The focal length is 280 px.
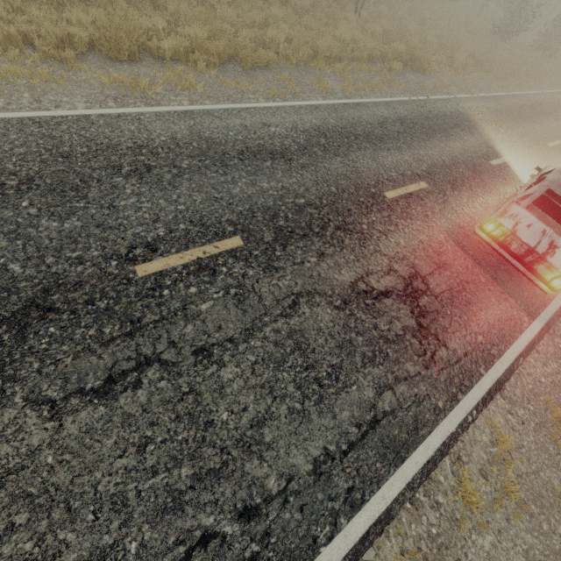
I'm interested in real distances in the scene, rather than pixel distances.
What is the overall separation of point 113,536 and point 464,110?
14234 mm

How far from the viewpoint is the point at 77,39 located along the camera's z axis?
6039mm

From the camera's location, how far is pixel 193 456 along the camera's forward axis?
108 inches

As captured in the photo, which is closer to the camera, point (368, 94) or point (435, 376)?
point (435, 376)

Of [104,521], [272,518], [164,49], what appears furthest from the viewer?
[164,49]

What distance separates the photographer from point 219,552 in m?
2.46

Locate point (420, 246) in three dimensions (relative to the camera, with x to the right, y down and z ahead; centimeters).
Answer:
(267, -65, 536)

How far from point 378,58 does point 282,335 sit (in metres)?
12.9

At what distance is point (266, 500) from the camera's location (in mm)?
2740

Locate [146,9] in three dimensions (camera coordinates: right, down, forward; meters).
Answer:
(-3.65, -7.41, 7.66)

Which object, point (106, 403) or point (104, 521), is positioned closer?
point (104, 521)

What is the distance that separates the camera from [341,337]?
12.7ft

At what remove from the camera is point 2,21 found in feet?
17.5

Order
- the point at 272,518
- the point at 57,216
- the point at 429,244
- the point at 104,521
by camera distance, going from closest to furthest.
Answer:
the point at 104,521, the point at 272,518, the point at 57,216, the point at 429,244

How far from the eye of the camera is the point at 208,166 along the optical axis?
16.2 ft

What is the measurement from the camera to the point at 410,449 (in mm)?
3414

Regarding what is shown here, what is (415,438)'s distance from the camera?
350 cm

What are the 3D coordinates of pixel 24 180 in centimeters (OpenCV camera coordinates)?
(-350, -137, 383)

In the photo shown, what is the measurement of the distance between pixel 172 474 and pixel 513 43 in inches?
1267

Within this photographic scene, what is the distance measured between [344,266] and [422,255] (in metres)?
1.79

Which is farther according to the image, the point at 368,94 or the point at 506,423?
the point at 368,94

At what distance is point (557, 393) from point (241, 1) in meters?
13.9

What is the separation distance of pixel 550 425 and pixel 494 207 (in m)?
5.00
